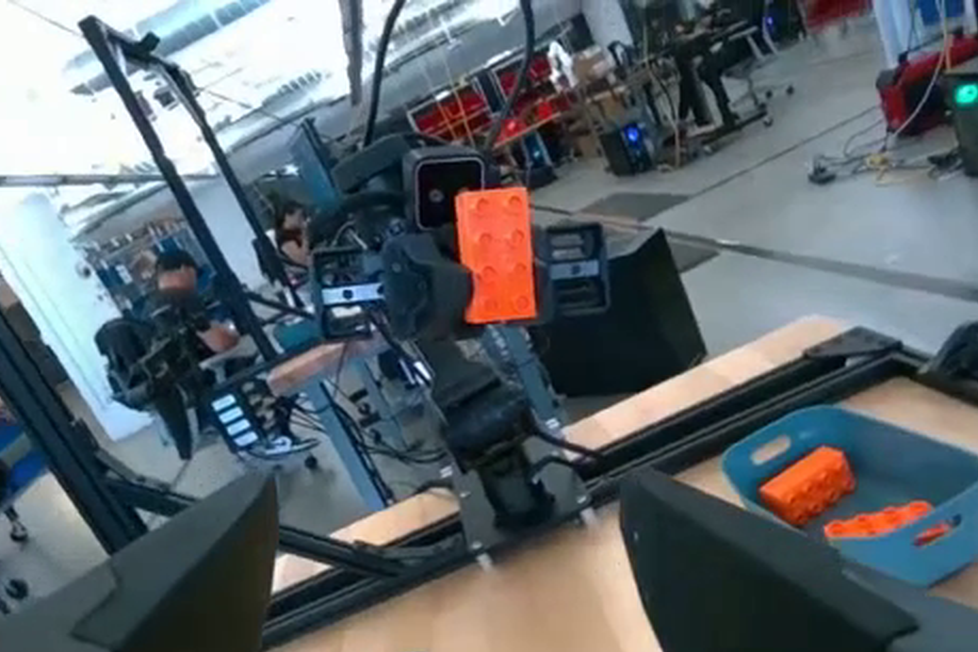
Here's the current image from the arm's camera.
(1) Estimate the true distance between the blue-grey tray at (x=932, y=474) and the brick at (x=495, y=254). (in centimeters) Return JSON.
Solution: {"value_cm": 33.8}
